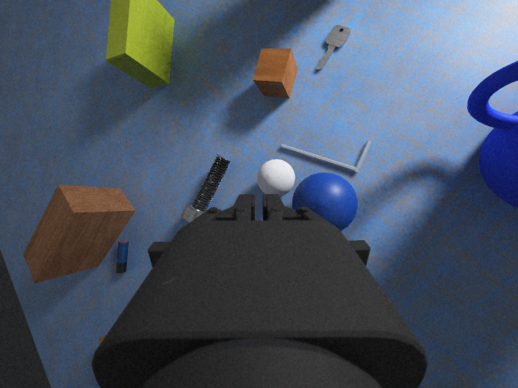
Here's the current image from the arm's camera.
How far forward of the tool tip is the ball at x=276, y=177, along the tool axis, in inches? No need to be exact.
approx. 2 inches
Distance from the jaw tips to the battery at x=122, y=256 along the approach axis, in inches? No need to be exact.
approx. 5 inches
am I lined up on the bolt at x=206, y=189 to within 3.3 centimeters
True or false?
false
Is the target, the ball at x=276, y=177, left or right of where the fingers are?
right
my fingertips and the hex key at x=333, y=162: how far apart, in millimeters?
approx. 108 millimeters
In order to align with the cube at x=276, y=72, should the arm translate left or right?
right
